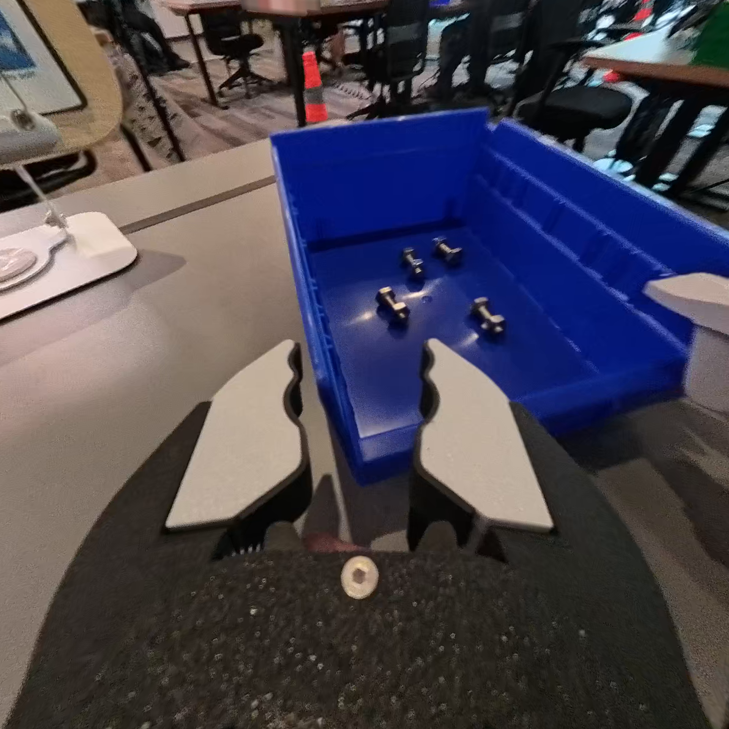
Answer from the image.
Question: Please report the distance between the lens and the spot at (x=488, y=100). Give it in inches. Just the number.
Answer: 124.0

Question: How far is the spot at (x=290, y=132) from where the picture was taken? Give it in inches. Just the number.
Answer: 10.4

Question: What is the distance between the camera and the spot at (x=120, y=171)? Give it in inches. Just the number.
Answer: 93.3

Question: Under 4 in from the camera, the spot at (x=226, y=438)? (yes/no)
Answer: yes

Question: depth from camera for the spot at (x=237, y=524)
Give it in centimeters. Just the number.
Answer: 6.1

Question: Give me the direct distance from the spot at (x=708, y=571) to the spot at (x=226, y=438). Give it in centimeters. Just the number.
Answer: 23.5

